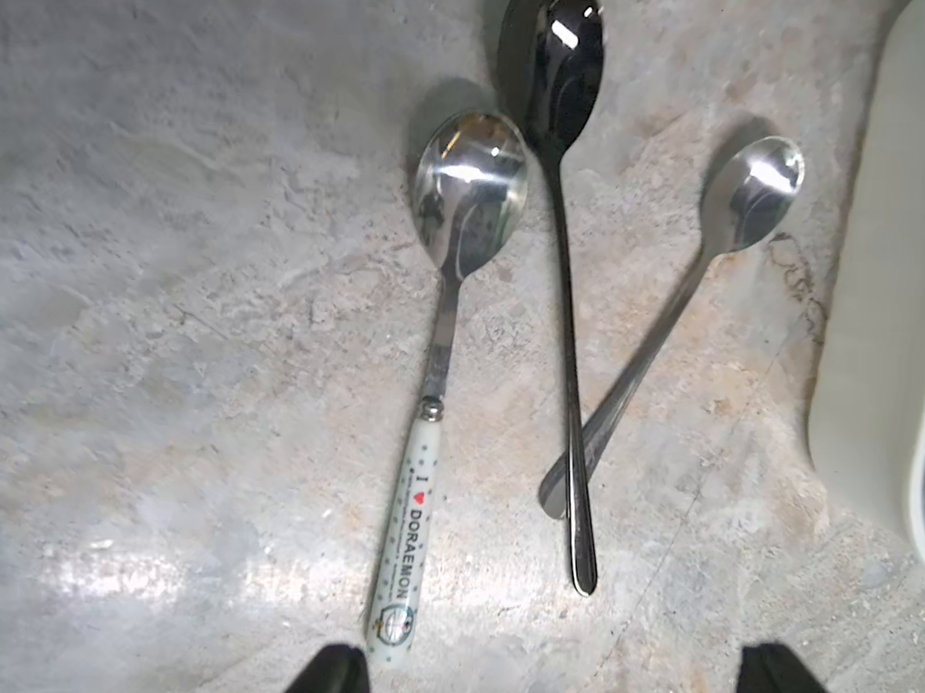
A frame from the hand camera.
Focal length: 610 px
**Name the side of the silver spoon seen at column 757, row 184 where the plain steel spoon seen at column 550, row 32 isn't, left or right.**
right

**Suppose the plain steel spoon seen at column 550, row 32 gets towed away from the silver spoon seen at column 757, row 184. Which side of the plain steel spoon seen at column 550, row 32 is at the back, left or right?**
right

